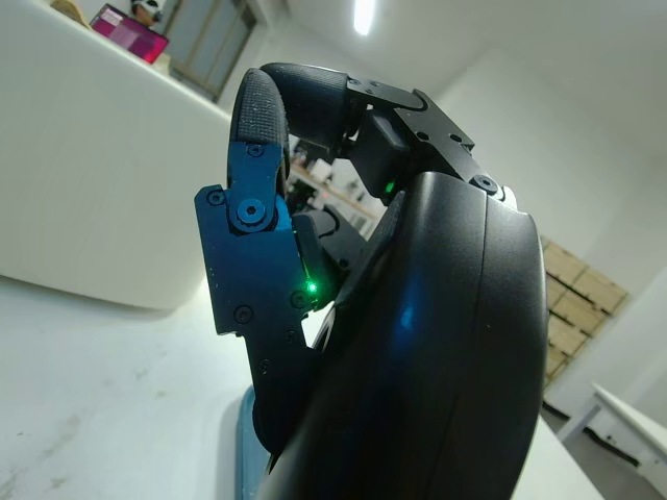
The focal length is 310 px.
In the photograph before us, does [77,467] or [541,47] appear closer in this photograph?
[77,467]

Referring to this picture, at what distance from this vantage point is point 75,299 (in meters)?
0.22

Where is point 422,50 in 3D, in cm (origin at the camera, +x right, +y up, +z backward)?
(95.4, 191.6, -306.1)

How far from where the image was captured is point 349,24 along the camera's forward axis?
10.496 ft

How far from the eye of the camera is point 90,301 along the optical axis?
22.7 centimetres

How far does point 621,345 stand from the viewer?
104.59 inches

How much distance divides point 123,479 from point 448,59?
365.2 centimetres

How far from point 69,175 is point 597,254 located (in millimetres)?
4132

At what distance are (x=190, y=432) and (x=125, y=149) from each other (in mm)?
176

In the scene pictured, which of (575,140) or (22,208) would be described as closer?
(22,208)

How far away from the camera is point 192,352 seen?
0.24m

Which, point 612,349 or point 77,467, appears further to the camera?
point 612,349

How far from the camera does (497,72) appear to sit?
9.844 ft

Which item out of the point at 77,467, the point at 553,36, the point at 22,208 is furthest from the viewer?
the point at 553,36

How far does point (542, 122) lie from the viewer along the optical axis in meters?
3.02

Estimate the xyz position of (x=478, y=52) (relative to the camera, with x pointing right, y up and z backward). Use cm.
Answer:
(141.2, 177.9, -286.4)

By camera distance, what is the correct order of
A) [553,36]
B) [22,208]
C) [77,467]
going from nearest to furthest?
[77,467]
[22,208]
[553,36]

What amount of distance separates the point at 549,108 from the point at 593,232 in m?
1.29

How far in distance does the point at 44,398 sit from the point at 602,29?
336.9cm

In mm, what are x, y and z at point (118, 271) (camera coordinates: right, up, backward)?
(-149, -18, -226)

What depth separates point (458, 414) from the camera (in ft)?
0.18

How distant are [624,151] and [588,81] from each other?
87.0cm

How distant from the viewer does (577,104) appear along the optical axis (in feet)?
9.73
